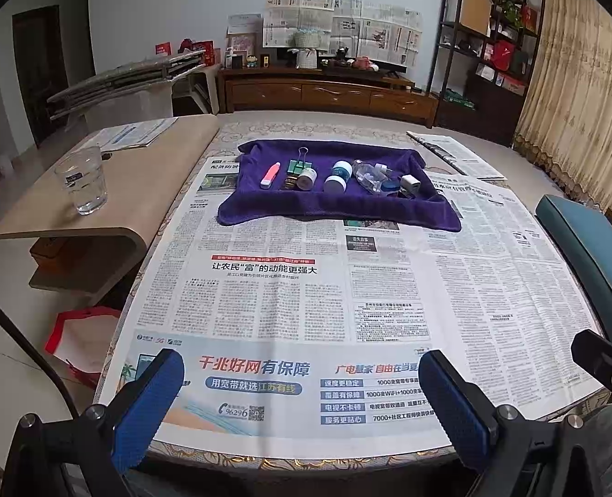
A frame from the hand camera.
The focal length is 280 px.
Input: i need the depth for pixel 443,408
Tell me briefly.
Output: Somewhere near 8.0 cm.
Input: Say the depth of pixel 103,69. Tell me briefly.
Output: About 191.5 cm.
Input: Point to a low wooden side table.
Output: 126,190
Input: Point to the purple cloth, then give the depth in centimetres.
Output: 333,210, 42.4 cm
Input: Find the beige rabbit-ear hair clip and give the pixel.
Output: This image doesn't seem to have a beige rabbit-ear hair clip in it.
Input: Give a pixel on a pink tube, and its distance along the optical axis in centimetres.
Output: 270,174, 49.1 cm
